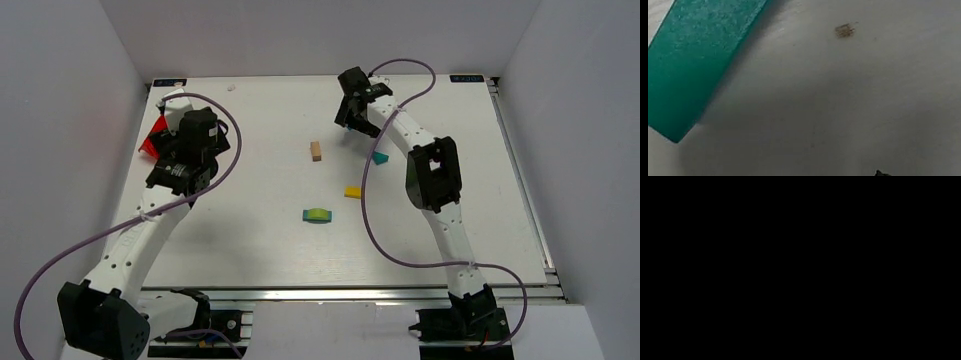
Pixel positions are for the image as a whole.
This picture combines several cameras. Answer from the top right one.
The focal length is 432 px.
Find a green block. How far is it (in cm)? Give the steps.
Location: (711, 20)
Edges: (674, 2), (741, 46)
Apparent size = √((741 − 674)² + (46 − 2)²) = 80 px
Real size ≈ 2.5 cm
Distance from the camera = focal length × real size / apparent size = 432 × 2.5 / 80 = 13.5 cm
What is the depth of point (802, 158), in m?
0.17
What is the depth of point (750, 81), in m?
0.16
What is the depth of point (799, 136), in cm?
16.8
